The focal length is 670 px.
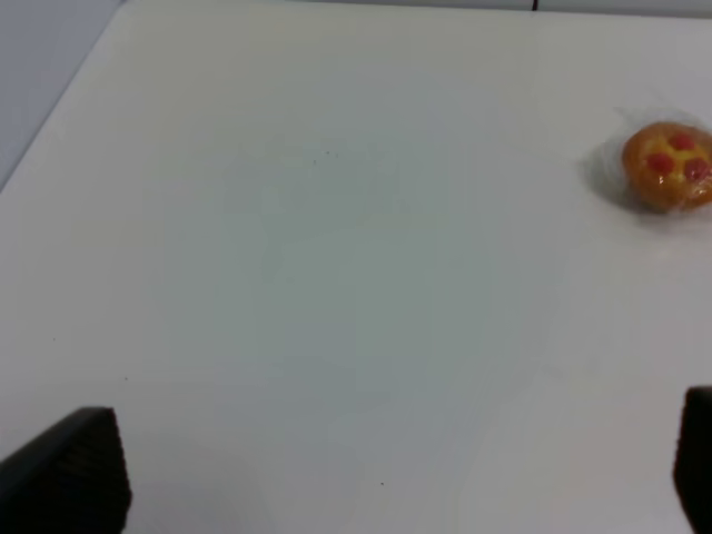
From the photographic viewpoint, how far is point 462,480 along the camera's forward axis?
0.333 metres

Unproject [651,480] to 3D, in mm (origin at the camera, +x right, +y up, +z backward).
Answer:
(143, -105, -331)

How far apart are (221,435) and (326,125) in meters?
0.259

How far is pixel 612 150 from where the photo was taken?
0.489 metres

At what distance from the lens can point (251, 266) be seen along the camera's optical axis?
1.396 feet

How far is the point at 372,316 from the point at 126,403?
0.143 metres

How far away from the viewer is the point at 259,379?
0.372 meters

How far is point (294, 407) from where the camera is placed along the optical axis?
0.360 m

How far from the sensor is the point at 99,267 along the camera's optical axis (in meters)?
0.428

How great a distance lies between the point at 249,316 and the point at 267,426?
73 mm

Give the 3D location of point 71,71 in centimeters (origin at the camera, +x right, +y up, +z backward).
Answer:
(-23.2, 15.7, -55.9)

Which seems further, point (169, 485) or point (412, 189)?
point (412, 189)

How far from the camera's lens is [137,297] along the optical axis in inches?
16.19

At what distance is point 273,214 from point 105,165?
13.5cm

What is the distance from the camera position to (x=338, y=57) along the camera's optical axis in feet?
1.884

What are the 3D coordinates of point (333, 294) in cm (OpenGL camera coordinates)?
(-1.3, -1.9, -41.0)

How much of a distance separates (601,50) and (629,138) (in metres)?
0.149

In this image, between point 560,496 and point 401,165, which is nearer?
point 560,496

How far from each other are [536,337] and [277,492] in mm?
166

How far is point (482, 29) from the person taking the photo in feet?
1.955

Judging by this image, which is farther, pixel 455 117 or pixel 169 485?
pixel 455 117
